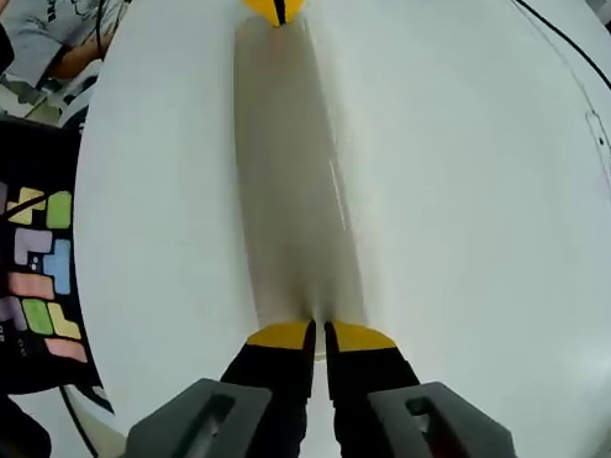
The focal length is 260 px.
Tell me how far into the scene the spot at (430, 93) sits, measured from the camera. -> Approximately 16.0 centimetres
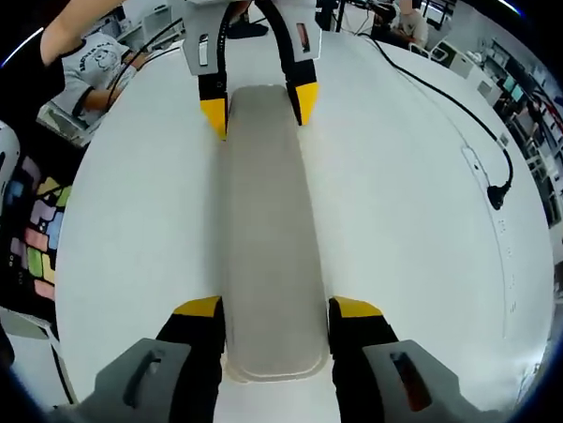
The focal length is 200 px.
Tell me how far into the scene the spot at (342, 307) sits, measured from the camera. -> Approximately 8.9 centimetres
